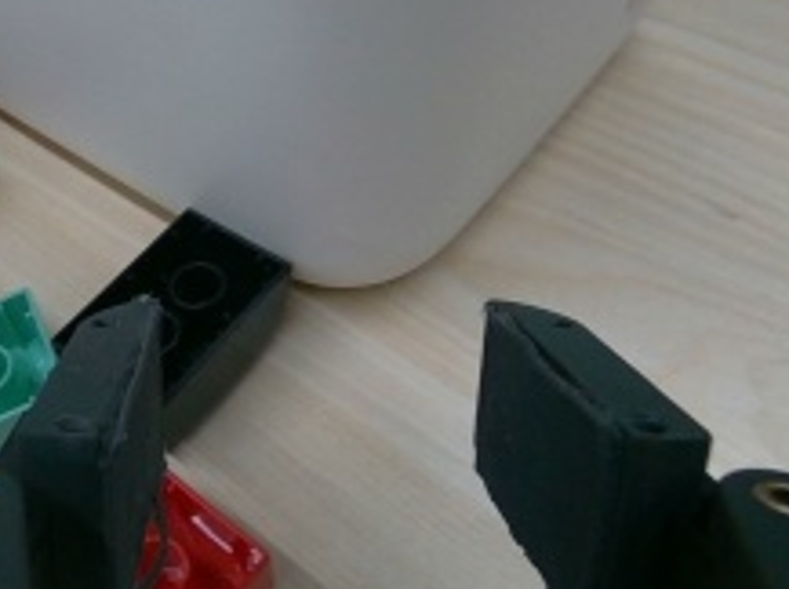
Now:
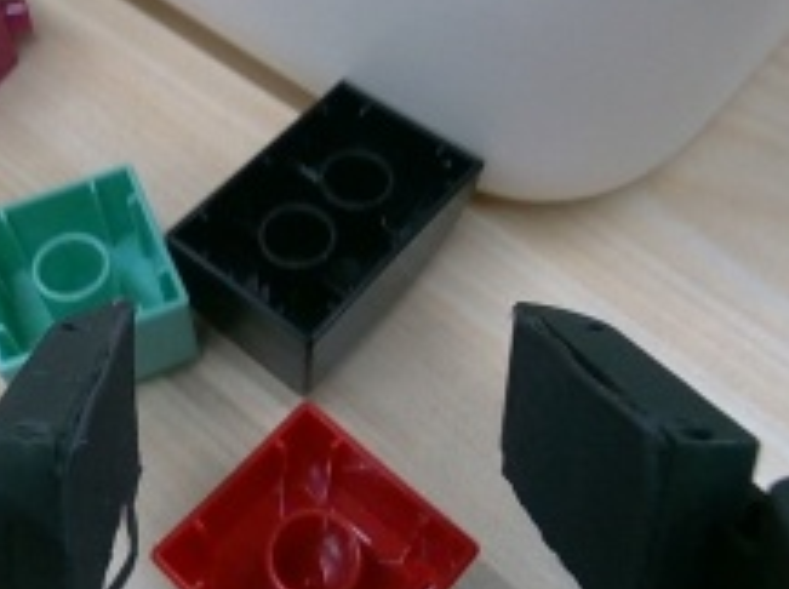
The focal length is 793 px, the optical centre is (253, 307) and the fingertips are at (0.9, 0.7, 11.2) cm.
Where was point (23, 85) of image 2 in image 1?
out of view
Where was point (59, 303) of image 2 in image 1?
out of view
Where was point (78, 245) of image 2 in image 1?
out of view
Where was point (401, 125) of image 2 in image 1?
[231, 240]
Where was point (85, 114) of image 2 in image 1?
[7, 242]
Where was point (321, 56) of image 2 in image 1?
[179, 189]
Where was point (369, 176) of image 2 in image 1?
[206, 282]
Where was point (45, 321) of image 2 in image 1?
out of view
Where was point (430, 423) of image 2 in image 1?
[268, 467]
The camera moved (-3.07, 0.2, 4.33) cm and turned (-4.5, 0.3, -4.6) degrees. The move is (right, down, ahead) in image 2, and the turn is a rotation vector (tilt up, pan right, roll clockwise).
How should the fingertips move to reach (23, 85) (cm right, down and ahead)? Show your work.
Same point in image 1: out of view, so can't triangulate
Depth: about 18.3 cm
Right of the camera = (x - centre x) * depth / focal length = (23 - 253) * 18.3 / 793 = -5.3 cm
Down from the camera = (y - centre y) * depth / focal length = (85 - 307) * 18.3 / 793 = -5.1 cm
From the fingertips = (right, down, depth) - fingertips = (-5.3, -5.1, 18.3) - (0.9, 0.7, 11.2) = (-6.2, -5.8, 7.1) cm
Is that point where the fingertips would close? no
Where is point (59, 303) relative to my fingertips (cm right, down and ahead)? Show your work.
Same point in image 1: out of view, so can't triangulate
Depth: about 12.9 cm
Right of the camera = (x - centre x) * depth / focal length = (59 - 253) * 12.9 / 793 = -3.2 cm
Down from the camera = (y - centre y) * depth / focal length = (303 - 307) * 12.9 / 793 = -0.1 cm
From the fingertips = (right, down, depth) - fingertips = (-3.2, -0.1, 12.9) - (0.9, 0.7, 11.2) = (-4.1, -0.8, 1.7) cm
Is that point where the fingertips would close? no
